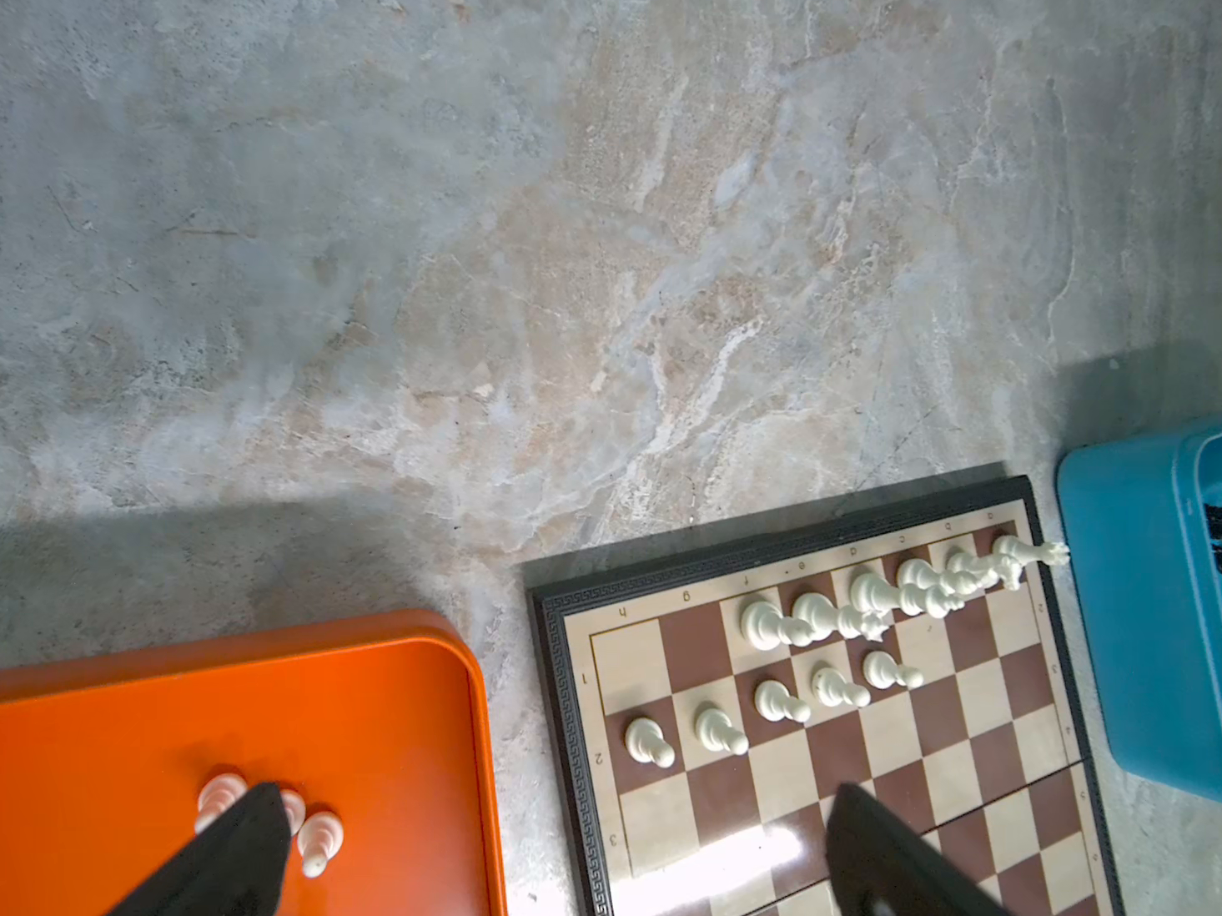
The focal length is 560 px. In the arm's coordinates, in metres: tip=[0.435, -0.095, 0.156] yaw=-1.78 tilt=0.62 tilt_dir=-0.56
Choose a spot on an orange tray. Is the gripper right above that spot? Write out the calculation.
Orange tray: pixel (113, 709)
Where the gripper would land: (482, 691)
Offset right in the image ≈ -0.125 m
Offset up in the image ≈ -0.010 m
Image right, in the arm's axes = (cos(yaw), sin(yaw)) = (cos(-1.78), sin(-1.78)) = (-0.208, -0.978)
Image up, in the arm's axes = (-sin(yaw), cos(yaw)) = (0.978, -0.208)
Move = offset right · image right + offset up · image up = -0.125 · (-0.208, -0.978) + (-0.010) · (0.978, -0.208) = (0.016, 0.124) m
Target = tip + move = (0.435, -0.095) + (0.016, 0.124) = (0.451, 0.029) m
Length of the move = √(0.016² + 0.124²) = 0.125 m
Lined up (within 0.02 m)? 0.125 ≥ 0.02, so no
